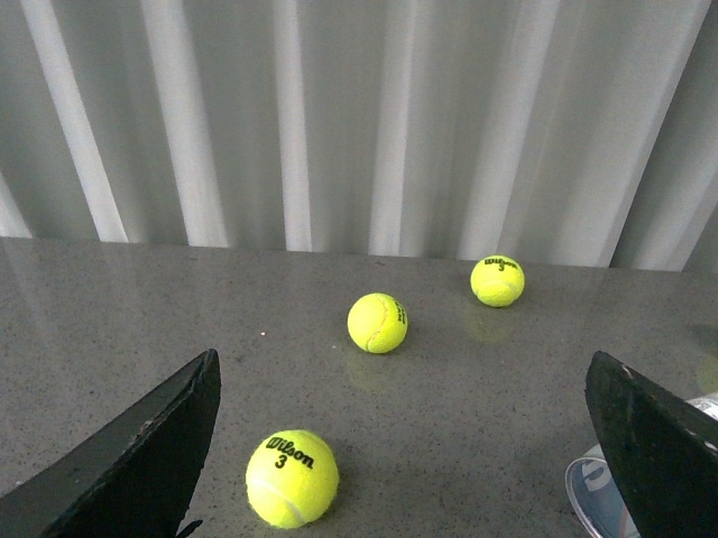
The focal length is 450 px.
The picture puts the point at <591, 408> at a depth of 0.098 m.
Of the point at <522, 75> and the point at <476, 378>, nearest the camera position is the point at <476, 378>.
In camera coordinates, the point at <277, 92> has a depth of 0.581 m.
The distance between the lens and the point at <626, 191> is 0.631 m.
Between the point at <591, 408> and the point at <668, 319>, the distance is 0.632 m.
